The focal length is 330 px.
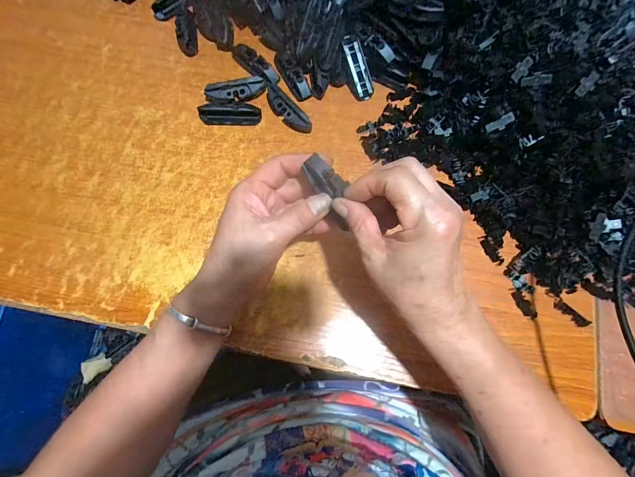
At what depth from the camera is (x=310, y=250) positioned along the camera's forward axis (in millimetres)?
362

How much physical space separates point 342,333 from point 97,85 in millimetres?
430

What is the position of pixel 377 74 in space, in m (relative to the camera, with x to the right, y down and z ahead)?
(0.076, -0.207, 0.419)

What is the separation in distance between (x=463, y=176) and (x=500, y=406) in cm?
24.3

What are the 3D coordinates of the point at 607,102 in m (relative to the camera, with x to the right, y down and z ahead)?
(0.266, -0.125, 0.303)

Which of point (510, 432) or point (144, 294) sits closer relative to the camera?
point (510, 432)

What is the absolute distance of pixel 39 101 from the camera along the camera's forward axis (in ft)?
1.34

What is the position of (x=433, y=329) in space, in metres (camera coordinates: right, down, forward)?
(0.080, 0.062, 0.226)

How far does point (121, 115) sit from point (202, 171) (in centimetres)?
13.1

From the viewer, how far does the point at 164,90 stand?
41.5cm

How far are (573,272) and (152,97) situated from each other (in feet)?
1.72

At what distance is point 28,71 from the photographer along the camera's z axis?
42.5 centimetres

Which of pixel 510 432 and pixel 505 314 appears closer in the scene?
pixel 510 432

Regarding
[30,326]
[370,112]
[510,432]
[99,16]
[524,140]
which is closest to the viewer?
[510,432]

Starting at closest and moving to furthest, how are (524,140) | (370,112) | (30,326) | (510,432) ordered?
(510,432) → (524,140) → (370,112) → (30,326)

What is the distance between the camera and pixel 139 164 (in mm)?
386

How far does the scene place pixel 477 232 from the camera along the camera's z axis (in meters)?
0.37

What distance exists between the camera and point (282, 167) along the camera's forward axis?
0.28 m

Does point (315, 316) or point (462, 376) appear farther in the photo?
point (315, 316)

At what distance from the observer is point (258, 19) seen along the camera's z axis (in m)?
0.42

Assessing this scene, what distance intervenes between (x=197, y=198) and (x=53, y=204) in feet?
0.53

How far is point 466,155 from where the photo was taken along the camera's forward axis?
371 mm

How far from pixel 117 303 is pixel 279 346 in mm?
174
